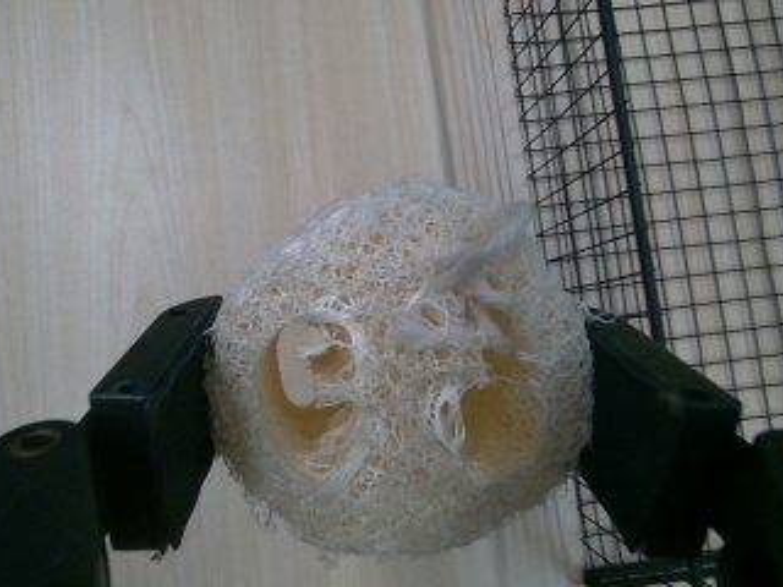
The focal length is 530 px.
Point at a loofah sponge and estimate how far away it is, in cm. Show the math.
Position in the image: (400, 372)
Endpoints: (226, 460), (563, 292)
Size in pixels = sqrt((563 - 226)^2 + (460 - 292)^2) = 377 px
Physical size: about 5.5 cm
Depth = focal length * physical size / size in pixels = 530 * 5.5 / 377 = 7.7 cm
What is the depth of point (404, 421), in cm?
7.2
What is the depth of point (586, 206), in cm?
23.9
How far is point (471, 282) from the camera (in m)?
0.07
